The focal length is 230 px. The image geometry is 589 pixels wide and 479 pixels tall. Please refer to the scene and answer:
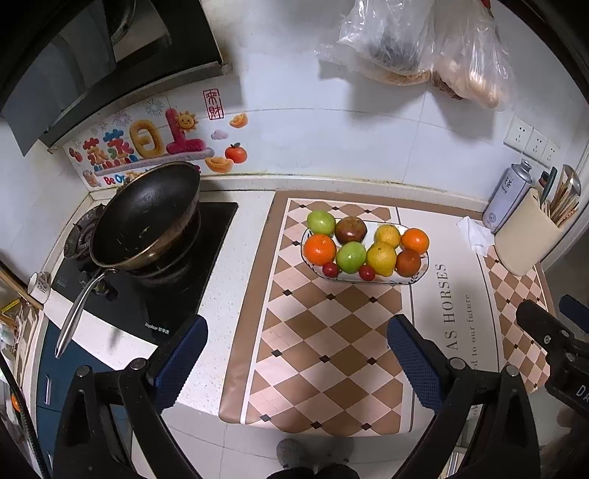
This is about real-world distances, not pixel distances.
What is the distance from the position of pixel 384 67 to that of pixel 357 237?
0.324 m

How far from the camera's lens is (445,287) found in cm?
41.1

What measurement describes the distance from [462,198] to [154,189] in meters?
0.865

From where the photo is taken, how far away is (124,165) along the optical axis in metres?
0.577

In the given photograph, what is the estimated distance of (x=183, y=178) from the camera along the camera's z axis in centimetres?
47.3

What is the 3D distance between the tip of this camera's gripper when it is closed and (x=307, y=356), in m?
0.271

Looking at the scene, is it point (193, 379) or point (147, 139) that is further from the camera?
point (147, 139)

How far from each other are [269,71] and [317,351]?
0.547 meters

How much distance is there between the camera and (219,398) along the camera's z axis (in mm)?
315

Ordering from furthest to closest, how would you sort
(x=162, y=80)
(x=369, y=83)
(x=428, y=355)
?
(x=369, y=83)
(x=162, y=80)
(x=428, y=355)

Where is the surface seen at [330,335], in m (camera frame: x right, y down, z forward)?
(0.062, 0.150, 0.378)

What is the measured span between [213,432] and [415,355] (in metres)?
1.247

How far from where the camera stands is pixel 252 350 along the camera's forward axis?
367 mm

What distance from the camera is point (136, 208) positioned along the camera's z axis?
488 millimetres

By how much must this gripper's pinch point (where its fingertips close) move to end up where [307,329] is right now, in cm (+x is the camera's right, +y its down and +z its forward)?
(2.2, 10.8, 25.6)

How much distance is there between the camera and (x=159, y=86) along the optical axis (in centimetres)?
29.6

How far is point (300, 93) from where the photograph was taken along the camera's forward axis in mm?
392

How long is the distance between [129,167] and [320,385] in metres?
0.836

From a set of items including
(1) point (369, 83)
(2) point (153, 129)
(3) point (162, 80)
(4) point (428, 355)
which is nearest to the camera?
(4) point (428, 355)

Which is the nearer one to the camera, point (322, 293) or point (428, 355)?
point (428, 355)

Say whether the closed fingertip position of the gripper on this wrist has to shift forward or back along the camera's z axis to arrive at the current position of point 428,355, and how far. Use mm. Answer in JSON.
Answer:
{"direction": "back", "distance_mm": 58}

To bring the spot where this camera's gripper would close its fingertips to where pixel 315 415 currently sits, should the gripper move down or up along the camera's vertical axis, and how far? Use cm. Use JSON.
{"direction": "down", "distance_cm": 23.3}

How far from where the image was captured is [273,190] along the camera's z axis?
2.013 feet

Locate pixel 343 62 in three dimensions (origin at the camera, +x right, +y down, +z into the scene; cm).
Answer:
(8.6, -33.8, 29.7)

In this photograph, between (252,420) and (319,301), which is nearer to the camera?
(252,420)

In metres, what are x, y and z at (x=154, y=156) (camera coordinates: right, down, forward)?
(-0.433, -0.288, 0.552)

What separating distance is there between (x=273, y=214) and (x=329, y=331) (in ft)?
1.032
